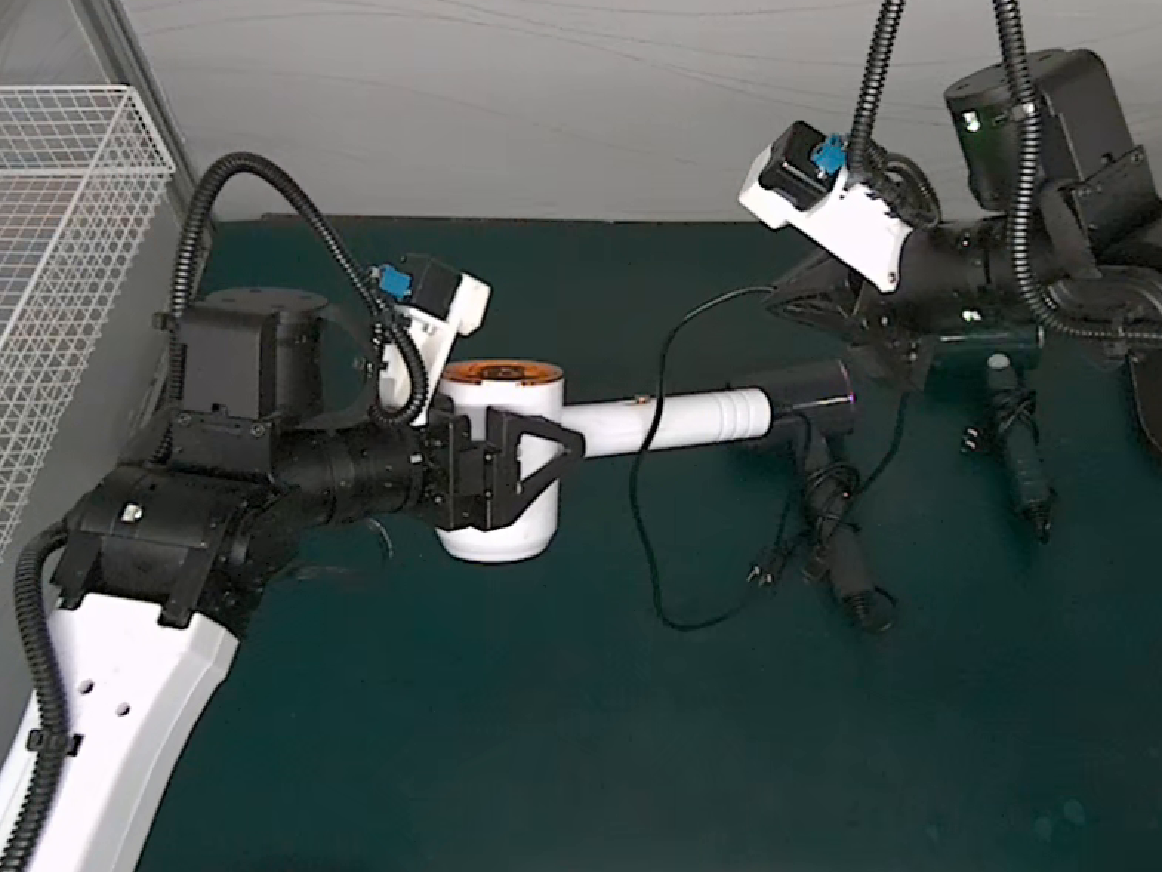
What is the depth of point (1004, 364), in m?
1.066
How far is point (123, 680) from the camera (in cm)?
43.6
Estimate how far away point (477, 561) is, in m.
0.650
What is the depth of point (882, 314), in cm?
55.9
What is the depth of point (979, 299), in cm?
54.1
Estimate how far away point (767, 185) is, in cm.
54.0
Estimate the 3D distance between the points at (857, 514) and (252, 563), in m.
0.625
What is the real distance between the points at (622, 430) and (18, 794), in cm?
37.0
